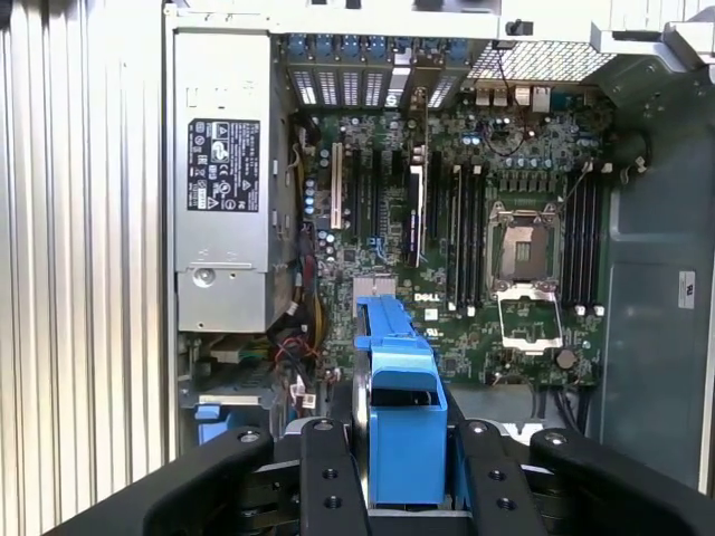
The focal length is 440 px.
Operator: How far is the surface at 570,101 from me, looking through this camera?
Robot: 0.448 m.
Operator: Assess if the surface at 536,508 is at a larger distance from the camera than the surface at 301,218. Write 1 for yes and 0 for no.
Robot: 0
Operator: the surface at 215,421 or the surface at 37,60 nearer to camera
Robot: The surface at 215,421.
Operator: What is the depth value of the surface at 216,44?
Robot: 0.302 m.
Operator: Tell me if the surface at 93,268 is beyond 0.98 m from the camera. Write 1 for yes and 0 for no.
Robot: 0
